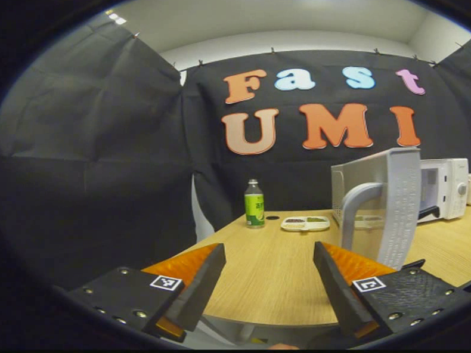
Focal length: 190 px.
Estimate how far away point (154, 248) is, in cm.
74.4
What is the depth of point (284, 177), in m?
1.02
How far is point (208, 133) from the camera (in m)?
1.16
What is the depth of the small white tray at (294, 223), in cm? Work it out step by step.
True size ≈ 16.4 cm
Opposite edges: (281, 223), (329, 223)
Size in the image = 329 − 281 = 48 px
Distance from the camera = focal length × true size ÷ size in the image = 190 × 16.4 ÷ 48 = 64.9 cm
